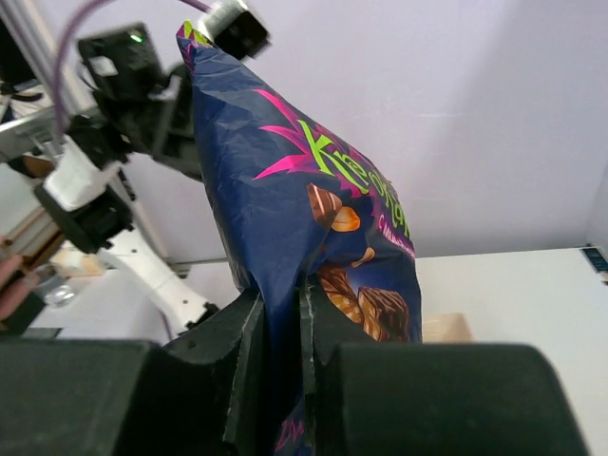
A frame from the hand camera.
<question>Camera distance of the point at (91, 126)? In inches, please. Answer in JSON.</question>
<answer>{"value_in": 15.0}</answer>
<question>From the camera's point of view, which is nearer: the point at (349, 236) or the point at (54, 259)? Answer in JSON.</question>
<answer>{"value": "point at (349, 236)"}</answer>
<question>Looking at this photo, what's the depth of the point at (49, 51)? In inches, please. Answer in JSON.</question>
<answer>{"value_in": 29.0}</answer>
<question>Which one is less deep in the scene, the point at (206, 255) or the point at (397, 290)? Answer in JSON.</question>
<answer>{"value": "point at (397, 290)"}</answer>
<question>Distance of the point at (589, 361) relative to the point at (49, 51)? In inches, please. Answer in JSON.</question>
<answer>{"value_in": 45.2}</answer>
